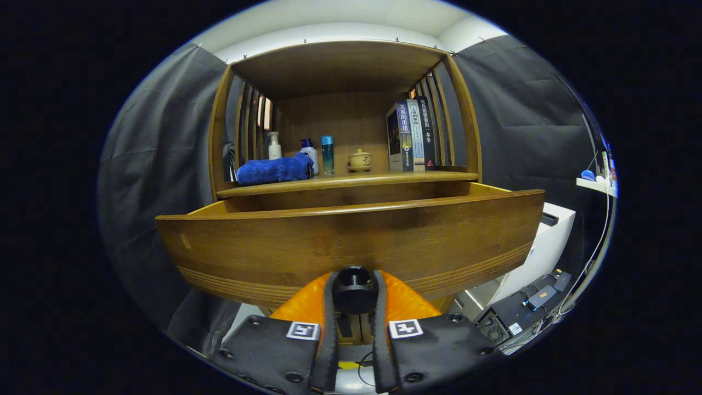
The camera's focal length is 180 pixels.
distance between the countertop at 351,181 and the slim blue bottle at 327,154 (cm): 31.4
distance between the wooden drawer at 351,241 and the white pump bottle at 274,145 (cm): 54.8
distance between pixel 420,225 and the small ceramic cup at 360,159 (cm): 46.5
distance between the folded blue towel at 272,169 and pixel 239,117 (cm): 21.4
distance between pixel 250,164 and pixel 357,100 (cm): 49.1
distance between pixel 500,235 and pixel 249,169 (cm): 46.2
